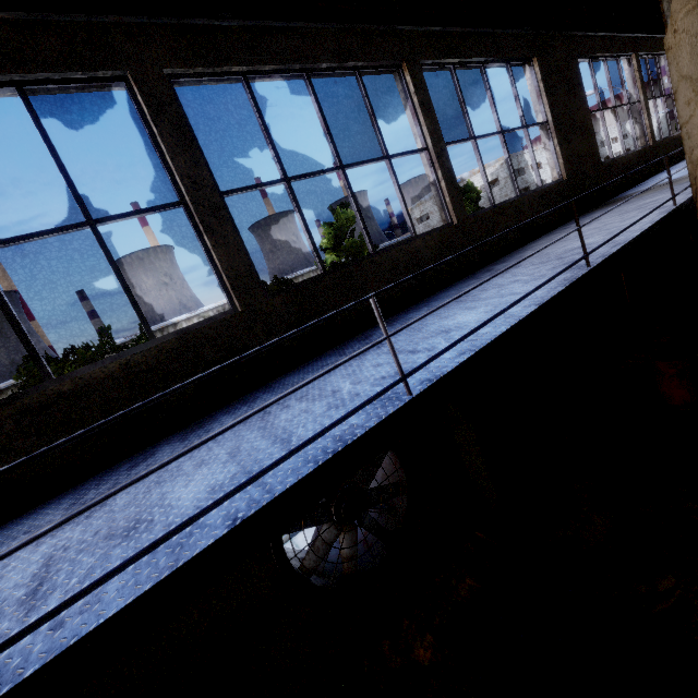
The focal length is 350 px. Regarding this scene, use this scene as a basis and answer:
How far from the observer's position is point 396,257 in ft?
17.5

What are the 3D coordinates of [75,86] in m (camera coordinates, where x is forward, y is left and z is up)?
(3.42, 2.68, 2.57)

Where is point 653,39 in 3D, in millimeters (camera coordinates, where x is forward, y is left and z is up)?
(11141, -9731, 9870)

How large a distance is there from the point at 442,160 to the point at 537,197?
2806 millimetres

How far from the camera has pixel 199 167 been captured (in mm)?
3891

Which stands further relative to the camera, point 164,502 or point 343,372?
point 343,372

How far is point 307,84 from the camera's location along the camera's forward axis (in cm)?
475

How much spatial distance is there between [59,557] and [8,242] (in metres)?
2.79

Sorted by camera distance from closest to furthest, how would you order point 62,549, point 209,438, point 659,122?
point 209,438, point 62,549, point 659,122

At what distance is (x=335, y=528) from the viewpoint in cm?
461

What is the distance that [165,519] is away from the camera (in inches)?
74.1

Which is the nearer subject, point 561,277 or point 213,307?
point 561,277

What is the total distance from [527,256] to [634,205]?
5411mm

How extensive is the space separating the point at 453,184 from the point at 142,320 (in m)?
5.28

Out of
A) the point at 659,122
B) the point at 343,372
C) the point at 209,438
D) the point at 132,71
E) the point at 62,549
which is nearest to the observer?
the point at 209,438

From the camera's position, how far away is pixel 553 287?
3229mm

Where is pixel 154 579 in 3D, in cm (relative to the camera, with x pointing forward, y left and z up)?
(142, 79, -94)

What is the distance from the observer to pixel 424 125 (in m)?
5.75

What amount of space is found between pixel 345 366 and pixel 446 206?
13.3ft

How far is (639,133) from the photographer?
1093cm

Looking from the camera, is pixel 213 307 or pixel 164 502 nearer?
pixel 164 502

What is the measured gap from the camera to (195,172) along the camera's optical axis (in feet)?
12.7

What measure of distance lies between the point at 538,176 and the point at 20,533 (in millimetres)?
9703
